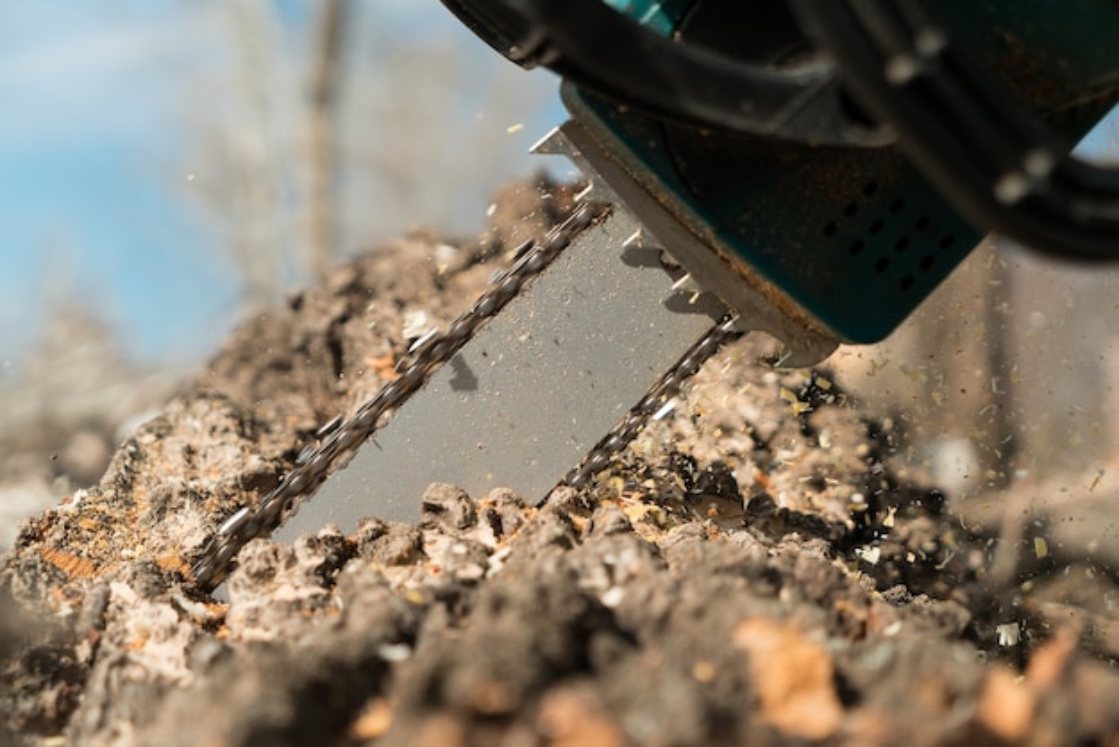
* **viewer distance to the saw chain located at column 422, row 374 (mm):** 781
* **point-to-point distance the saw chain located at column 422, row 374–the spot at pixel column 558, row 492 (mm):** 75
* **estimated depth of the spot at pixel column 558, row 492 (mm):** 761
* **depth at the spot at pixel column 823, row 0 (mm):** 535
* **distance from camera to the spot at pixel column 805, row 458 (mm):** 932
* **camera-to-spot at pixel column 821, row 581 distance (mm):** 642
* **spatial distance the spot at pixel column 805, row 458 to the spot at pixel column 823, row 0 (mm):** 425
